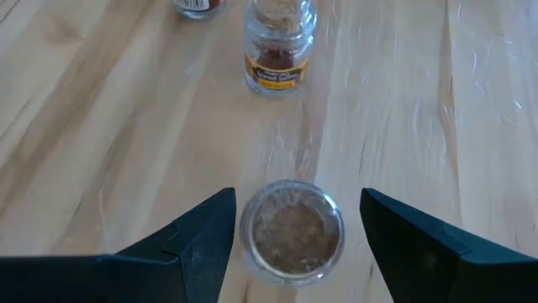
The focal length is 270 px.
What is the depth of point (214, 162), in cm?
16.3
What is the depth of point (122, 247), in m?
0.142
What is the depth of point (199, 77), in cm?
18.6
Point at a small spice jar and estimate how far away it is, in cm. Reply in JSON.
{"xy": [279, 24], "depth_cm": 13.5}
